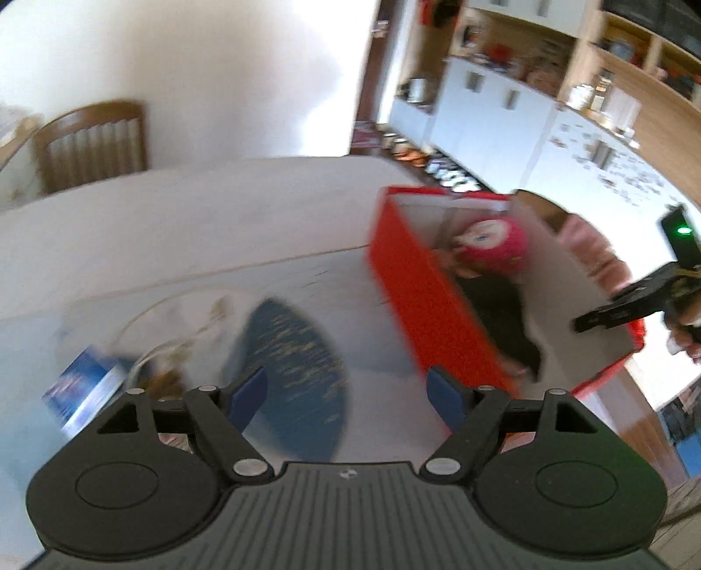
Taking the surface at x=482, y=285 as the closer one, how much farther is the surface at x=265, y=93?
~705mm
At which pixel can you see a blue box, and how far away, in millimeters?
x=83, y=395, 204mm
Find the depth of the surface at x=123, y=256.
~364mm
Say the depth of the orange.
can't see any orange
